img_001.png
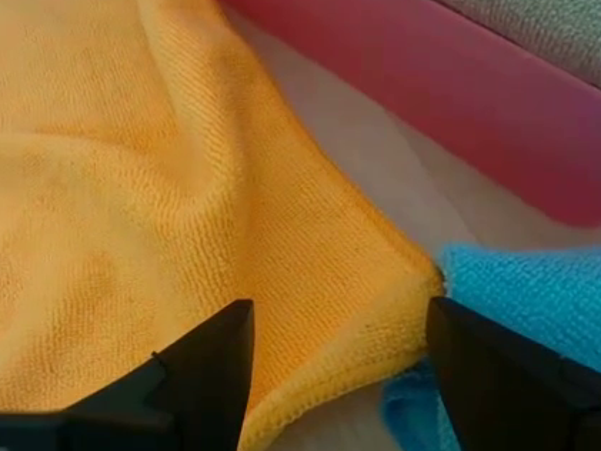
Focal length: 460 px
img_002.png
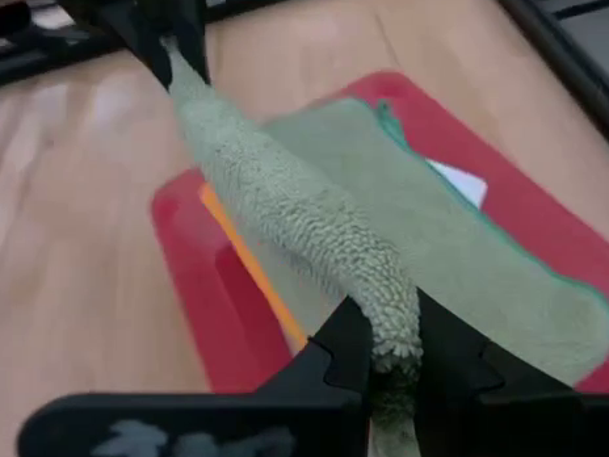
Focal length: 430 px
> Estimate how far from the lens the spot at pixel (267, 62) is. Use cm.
44.7
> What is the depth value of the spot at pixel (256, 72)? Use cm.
44.0
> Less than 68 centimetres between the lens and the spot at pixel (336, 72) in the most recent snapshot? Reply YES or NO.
YES.
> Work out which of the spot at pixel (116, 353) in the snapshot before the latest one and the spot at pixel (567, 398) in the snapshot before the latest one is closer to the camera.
spot at pixel (567, 398) in the snapshot before the latest one
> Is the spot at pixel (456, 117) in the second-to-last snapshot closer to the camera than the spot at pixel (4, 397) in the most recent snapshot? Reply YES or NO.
YES.
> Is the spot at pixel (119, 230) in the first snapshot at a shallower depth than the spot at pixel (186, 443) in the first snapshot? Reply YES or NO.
NO.
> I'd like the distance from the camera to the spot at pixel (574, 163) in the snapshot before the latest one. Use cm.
12.7
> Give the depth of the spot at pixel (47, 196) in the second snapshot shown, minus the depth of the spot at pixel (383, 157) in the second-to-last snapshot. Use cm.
22.7
